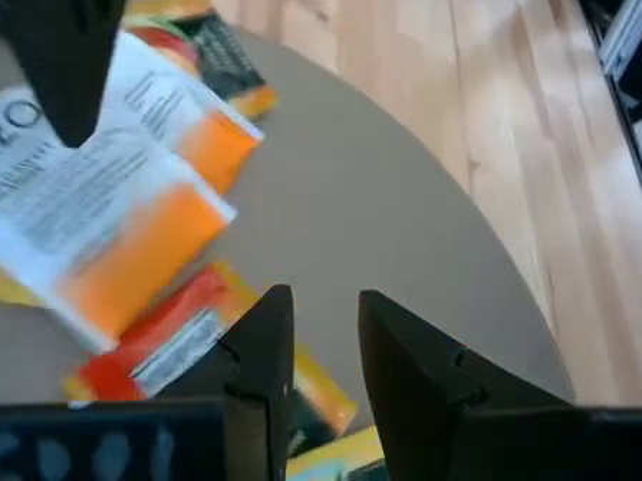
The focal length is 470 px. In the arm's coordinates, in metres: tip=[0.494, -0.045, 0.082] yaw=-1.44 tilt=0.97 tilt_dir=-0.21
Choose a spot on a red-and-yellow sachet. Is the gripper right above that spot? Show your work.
Red-and-yellow sachet: at (164, 345)
Going straight down, the gripper lands at: (242, 366)
Offset right in the picture ≈ -0.027 m
Offset up in the picture ≈ 0.003 m
Picture right, in the arm's axes = (cos(yaw), sin(yaw)) = (cos(-1.44), sin(-1.44)) = (0.130, -0.991)
Picture up, in the arm's axes = (-sin(yaw), cos(yaw)) = (0.991, 0.130)
Move = offset right · picture right + offset up · picture up = -0.027 · (0.130, -0.991) + 0.003 · (0.991, 0.130) = (-0.001, 0.027) m
Target = tip + move = (0.494, -0.045) + (-0.001, 0.027) = (0.493, -0.018) m
Distance to move = √((-0.001)² + 0.027²) = 0.027 m
Lined up (within 0.02 m)? 0.027 ≥ 0.02, so no
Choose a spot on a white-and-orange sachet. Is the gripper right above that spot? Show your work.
White-and-orange sachet: at (71, 208)
Going straight down, the gripper lands at: (242, 366)
Offset right in the picture ≈ -0.063 m
Offset up in the picture ≈ 0.041 m
Picture right, in the arm's axes = (cos(yaw), sin(yaw)) = (cos(-1.44), sin(-1.44)) = (0.130, -0.991)
Picture up, in the arm's axes = (-sin(yaw), cos(yaw)) = (0.991, 0.130)
Move = offset right · picture right + offset up · picture up = -0.063 · (0.130, -0.991) + 0.041 · (0.991, 0.130) = (0.032, 0.068) m
Target = tip + move = (0.494, -0.045) + (0.032, 0.068) = (0.526, 0.023) m
Distance to move = √(0.032² + 0.068²) = 0.075 m
Lined up (within 0.02 m)? 0.075 ≥ 0.02, so no
